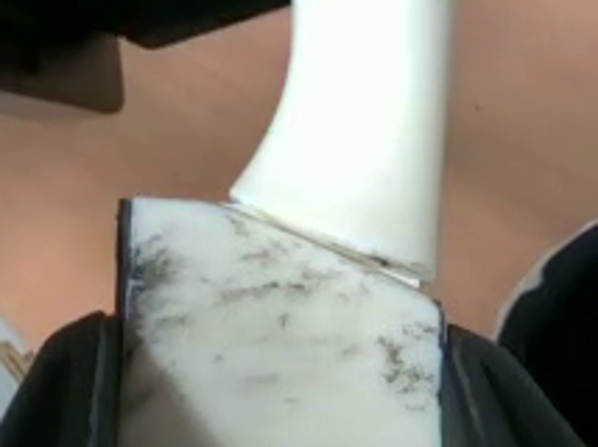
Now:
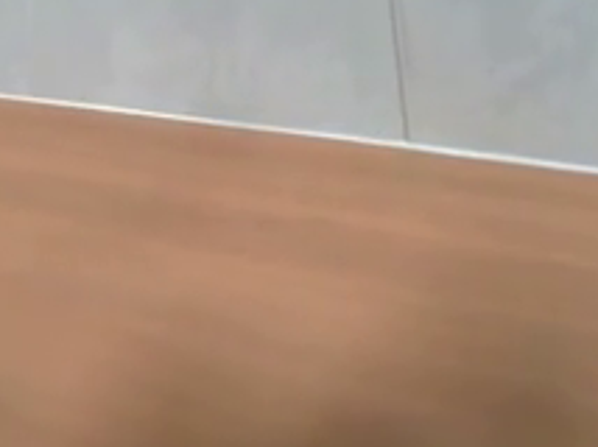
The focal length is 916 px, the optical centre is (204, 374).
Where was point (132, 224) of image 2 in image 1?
out of view
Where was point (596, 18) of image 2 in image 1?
out of view
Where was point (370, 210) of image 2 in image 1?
out of view
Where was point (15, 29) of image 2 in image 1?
out of view
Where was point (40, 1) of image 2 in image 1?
out of view
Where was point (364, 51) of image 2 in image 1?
out of view
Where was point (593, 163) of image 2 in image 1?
out of view
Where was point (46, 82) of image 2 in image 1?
out of view
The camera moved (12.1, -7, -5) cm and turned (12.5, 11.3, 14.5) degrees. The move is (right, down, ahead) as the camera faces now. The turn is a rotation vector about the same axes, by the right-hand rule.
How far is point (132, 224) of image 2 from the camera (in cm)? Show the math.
In image 1: out of view, so can't triangulate
Estimated depth ≈ 78.5 cm
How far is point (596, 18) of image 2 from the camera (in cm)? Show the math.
In image 1: out of view, so can't triangulate
Estimated depth ≈ 58.9 cm
